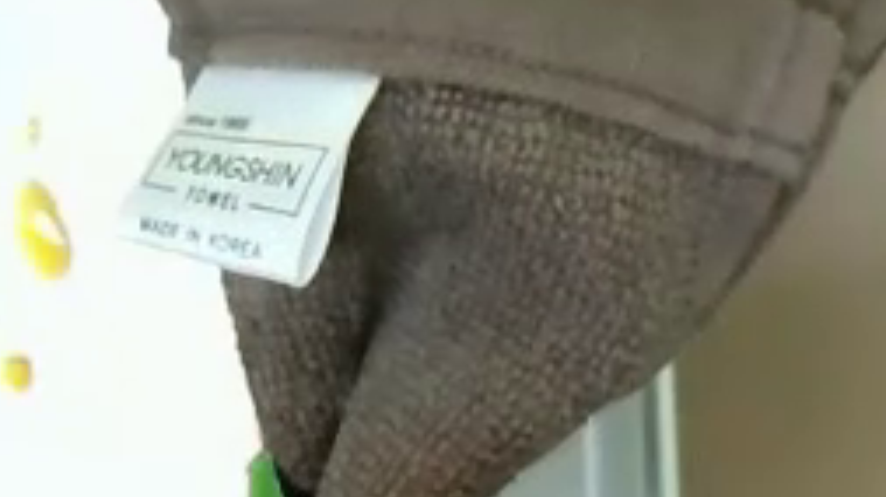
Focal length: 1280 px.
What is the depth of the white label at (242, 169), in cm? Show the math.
True size ≈ 1.9 cm
Edge pixels: (214, 261), (273, 71)
Apparent size = √((273 - 214)² + (261 - 71)²) = 199 px
Distance = focal length × true size / apparent size = 1280 × 1.9 / 199 = 12.2 cm
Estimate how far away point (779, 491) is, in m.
0.255
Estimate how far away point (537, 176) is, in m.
0.110
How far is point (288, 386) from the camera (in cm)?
12.4
